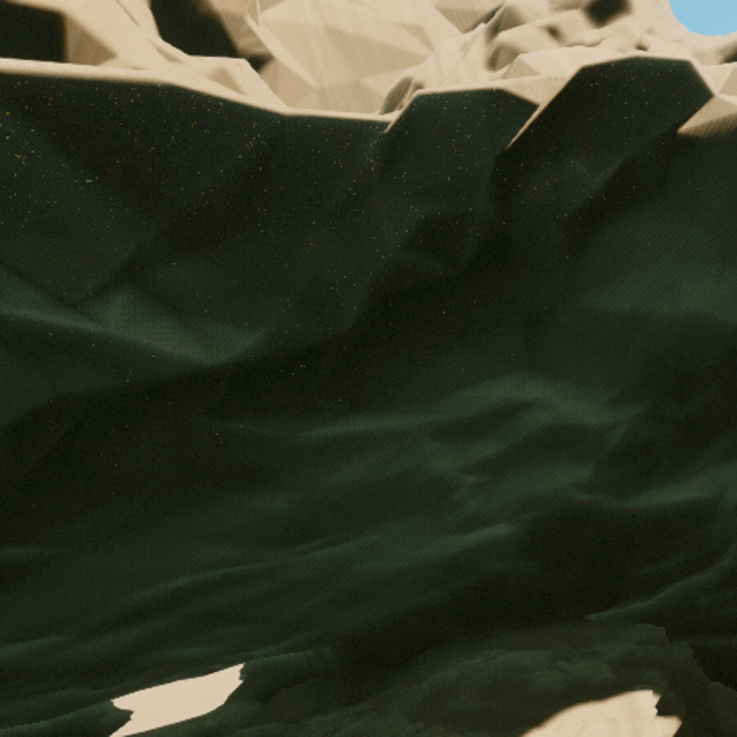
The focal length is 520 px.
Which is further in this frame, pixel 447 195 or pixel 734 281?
pixel 734 281

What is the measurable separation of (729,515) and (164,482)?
11297 millimetres

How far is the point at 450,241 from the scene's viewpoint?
14.6 ft

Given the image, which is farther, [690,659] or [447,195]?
[690,659]

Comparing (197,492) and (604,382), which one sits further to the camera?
(604,382)

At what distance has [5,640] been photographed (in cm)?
557

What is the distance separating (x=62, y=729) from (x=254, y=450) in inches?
587

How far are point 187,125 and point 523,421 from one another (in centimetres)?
495

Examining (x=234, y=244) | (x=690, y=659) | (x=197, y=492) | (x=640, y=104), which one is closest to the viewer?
(x=234, y=244)

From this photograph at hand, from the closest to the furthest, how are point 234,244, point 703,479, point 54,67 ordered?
point 54,67
point 234,244
point 703,479

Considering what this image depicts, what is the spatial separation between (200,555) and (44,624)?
1733mm

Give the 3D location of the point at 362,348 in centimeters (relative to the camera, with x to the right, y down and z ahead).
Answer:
(-4, -15, 433)

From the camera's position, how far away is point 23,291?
3493 millimetres

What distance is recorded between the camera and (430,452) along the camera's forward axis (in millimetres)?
6391

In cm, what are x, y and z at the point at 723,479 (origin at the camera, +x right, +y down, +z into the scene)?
(635, 200, 878)

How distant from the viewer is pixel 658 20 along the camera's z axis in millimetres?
8879

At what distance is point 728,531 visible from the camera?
10.6m

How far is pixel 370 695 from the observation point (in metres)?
10.2

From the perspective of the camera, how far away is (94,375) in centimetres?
425

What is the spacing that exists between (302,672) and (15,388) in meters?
11.8

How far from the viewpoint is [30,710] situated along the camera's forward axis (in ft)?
24.9

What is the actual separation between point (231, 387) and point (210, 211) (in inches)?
59.6

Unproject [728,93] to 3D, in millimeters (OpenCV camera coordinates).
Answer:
(3162, -2387, 4666)
